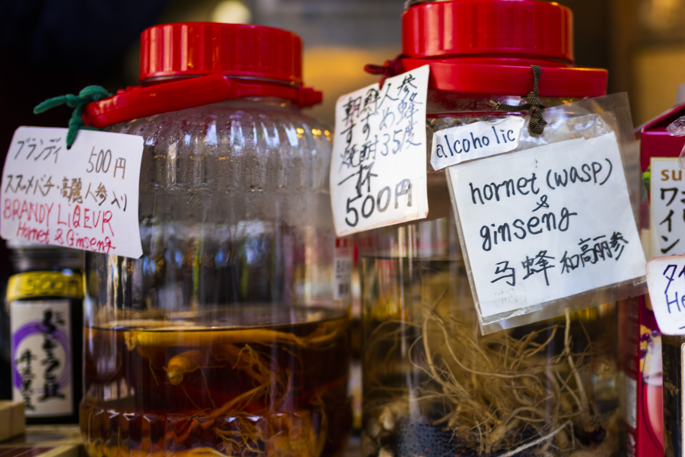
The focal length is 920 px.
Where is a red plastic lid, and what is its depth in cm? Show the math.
Position in the image: (208, 69)
Edge pixels: (83, 110), (301, 53)
Span in the image = √((301 − 83)² + (110 − 53)²) = 225 px
Physical span ≈ 14.2 cm
Distance = focal length × physical span ÷ span in the image = 920 × 14.2 ÷ 225 = 58.1 cm
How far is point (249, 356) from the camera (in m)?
0.56
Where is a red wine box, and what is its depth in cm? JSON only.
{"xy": [642, 395], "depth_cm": 56.9}
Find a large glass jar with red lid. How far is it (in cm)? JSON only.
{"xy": [431, 307], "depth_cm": 57.6}
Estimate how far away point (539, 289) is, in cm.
54.1
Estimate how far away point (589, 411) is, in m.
0.57
